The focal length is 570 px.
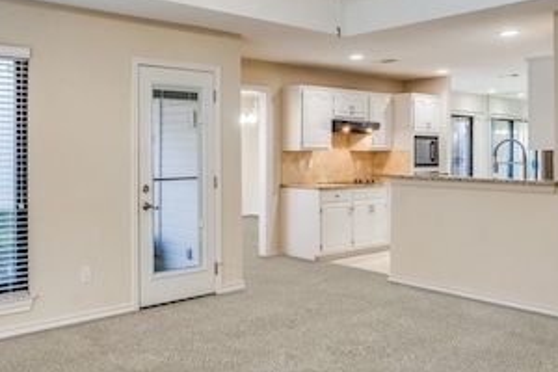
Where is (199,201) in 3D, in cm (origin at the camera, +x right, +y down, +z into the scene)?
(-73, 14, 512)

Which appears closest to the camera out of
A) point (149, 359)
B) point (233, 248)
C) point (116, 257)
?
point (149, 359)

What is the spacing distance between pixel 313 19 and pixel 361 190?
288 cm

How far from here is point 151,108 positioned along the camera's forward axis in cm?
470

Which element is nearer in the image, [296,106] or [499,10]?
[499,10]

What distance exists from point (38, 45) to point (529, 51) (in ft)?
17.3

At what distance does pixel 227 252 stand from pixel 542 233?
263 cm

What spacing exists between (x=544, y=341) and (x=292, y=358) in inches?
71.6

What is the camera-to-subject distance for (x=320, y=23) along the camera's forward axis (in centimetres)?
532

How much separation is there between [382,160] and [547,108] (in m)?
3.83

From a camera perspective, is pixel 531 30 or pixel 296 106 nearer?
pixel 531 30

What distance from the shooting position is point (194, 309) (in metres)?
4.76

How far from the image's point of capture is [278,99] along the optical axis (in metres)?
7.27

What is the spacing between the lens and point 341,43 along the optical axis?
19.7 feet

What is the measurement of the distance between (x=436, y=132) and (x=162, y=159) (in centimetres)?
526

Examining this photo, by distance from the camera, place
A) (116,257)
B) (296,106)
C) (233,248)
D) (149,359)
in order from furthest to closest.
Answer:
(296,106), (233,248), (116,257), (149,359)

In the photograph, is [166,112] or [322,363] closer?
[322,363]

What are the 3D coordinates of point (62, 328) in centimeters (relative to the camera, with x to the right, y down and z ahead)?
(-163, 106, 412)

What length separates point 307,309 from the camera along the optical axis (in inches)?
193

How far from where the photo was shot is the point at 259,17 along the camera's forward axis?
4732mm

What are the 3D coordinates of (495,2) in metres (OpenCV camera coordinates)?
(1.61, -1.40, 4.59)

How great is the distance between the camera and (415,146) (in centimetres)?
864

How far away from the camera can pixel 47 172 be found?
4048 mm
